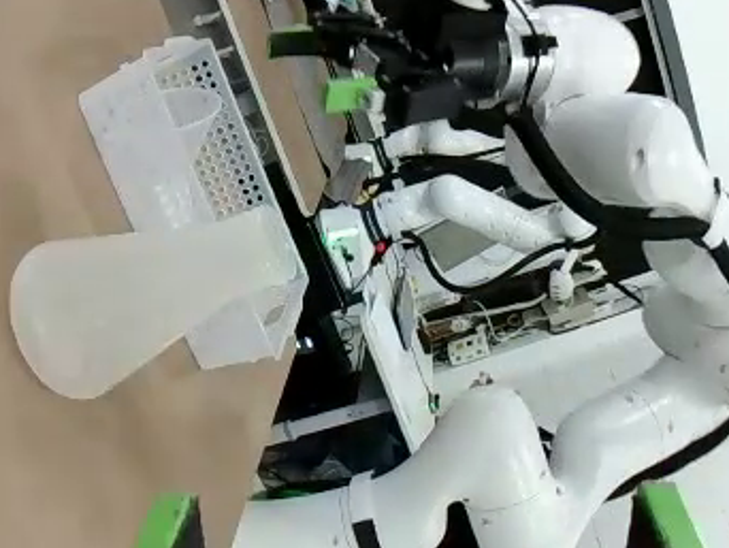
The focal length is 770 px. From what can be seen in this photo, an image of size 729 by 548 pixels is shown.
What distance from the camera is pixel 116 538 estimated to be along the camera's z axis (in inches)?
18.19

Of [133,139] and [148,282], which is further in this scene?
[133,139]

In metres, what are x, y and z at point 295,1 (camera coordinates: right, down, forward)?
(-0.245, -0.930, 2.515)

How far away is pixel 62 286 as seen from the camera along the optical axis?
434mm

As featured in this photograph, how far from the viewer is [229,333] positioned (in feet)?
2.17

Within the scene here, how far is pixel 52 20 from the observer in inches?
23.43

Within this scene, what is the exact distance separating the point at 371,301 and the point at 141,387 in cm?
151.8

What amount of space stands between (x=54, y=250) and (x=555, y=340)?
4.68 metres

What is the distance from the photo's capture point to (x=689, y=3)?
4064 mm

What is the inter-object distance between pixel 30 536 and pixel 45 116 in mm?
316

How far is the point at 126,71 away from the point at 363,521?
55.7cm

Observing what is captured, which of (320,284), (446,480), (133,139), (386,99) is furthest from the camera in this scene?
(320,284)

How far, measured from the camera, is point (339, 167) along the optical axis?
2349mm

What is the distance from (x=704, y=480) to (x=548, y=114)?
321.9 centimetres

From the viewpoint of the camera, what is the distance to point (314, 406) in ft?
8.70

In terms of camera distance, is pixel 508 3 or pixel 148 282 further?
pixel 508 3

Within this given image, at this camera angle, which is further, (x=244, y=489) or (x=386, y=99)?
(x=244, y=489)

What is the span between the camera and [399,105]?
1.760 ft

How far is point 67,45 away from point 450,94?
1.088ft

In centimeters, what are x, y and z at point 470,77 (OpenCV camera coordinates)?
(7.8, -14.8, 56.4)

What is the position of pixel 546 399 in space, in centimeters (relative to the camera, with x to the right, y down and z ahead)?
(105.6, 73.2, 435.2)

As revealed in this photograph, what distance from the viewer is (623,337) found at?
458.4 centimetres

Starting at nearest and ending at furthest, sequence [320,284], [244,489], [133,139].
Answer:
[133,139]
[244,489]
[320,284]
